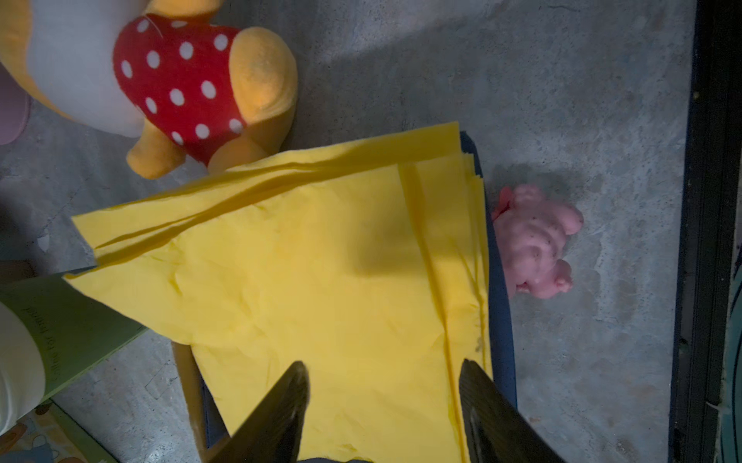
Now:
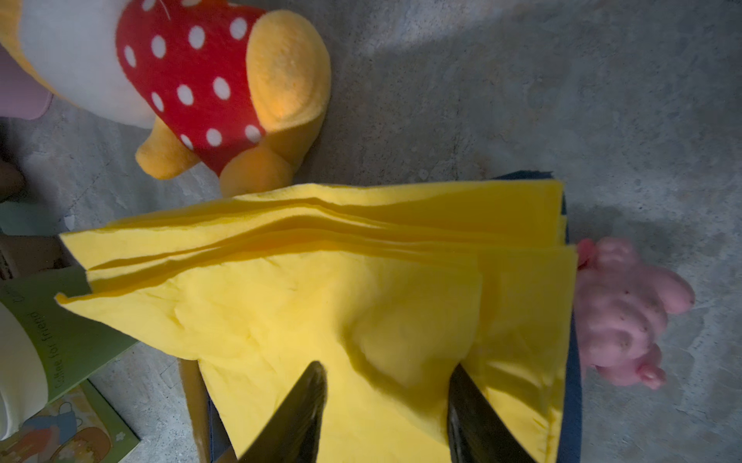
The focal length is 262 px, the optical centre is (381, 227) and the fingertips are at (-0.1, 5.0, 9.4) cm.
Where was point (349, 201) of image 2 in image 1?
[319, 158]
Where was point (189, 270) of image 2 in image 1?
[190, 228]
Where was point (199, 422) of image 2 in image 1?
[195, 407]
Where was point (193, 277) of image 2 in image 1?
[193, 235]
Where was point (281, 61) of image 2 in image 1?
[259, 62]
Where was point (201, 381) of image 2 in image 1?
[194, 366]
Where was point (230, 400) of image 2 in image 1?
[224, 379]
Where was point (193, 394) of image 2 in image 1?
[188, 380]
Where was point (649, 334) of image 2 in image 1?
[552, 246]
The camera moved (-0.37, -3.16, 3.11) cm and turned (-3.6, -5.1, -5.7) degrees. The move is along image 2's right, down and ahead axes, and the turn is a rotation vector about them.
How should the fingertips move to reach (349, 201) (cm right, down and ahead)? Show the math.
Match in image 1: (319, 158)
Lens distortion: small
With the camera's turn undone = (319, 158) rotated by (3.6, 5.1, 5.7) degrees = (350, 137)
Shift in y = 137 - 201 = -64 px
Pixels from centre = 137 - 227 = -90 px
Depth = (focal length * move down - pixels from centre * move ahead) / shift = (262 * (-3.16) - (-90) * 3.11) / (-64) = (-827.92 - (-279.9)) / (-64) = -548.02 / (-64) = 8.6 cm
Right of the camera = (x - centre x) * depth / focal length = (349 - 381) * 8.6 / 262 = -1.1 cm
Down from the camera = (y - centre y) * depth / focal length = (201 - 227) * 8.6 / 262 = -0.9 cm
Offset = (right, down, depth) - fingertips = (-1.1, -0.9, 8.6) - (-0.1, 5.0, 9.4) = (-1.0, -5.9, -0.8) cm
Is that point where the fingertips would close? no
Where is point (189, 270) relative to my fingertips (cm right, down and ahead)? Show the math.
Match in image 1: (190, 228)
Lens distortion: small
With the camera's turn undone = (190, 228) rotated by (3.6, 5.1, 5.7) degrees = (225, 195)
Shift in y = 195 - 270 = -75 px
Pixels from centre = 195 - 227 = -32 px
Depth = (focal length * move down - pixels from centre * move ahead) / shift = (262 * (-3.16) - (-32) * 3.11) / (-75) = (-827.92 - (-99.52)) / (-75) = -728.4 / (-75) = 9.7 cm
Right of the camera = (x - centre x) * depth / focal length = (189 - 381) * 9.7 / 262 = -7.1 cm
Down from the camera = (y - centre y) * depth / focal length = (270 - 227) * 9.7 / 262 = 1.6 cm
Offset = (right, down, depth) - fingertips = (-7.1, 1.6, 9.7) - (-0.1, 5.0, 9.4) = (-7.0, -3.4, 0.3) cm
Is that point where the fingertips would close? no
